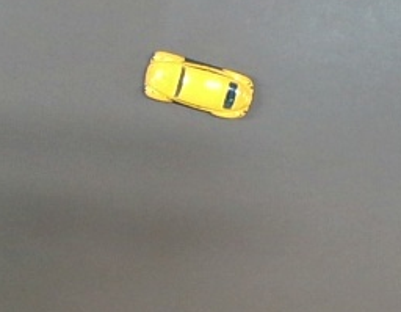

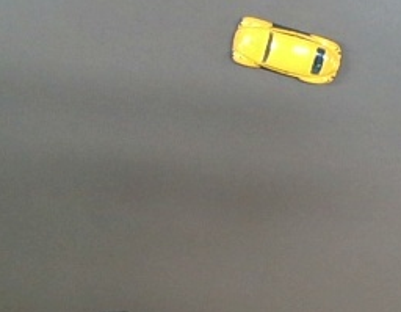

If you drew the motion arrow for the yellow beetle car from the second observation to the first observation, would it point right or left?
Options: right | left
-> left
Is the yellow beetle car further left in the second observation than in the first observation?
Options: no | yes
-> no
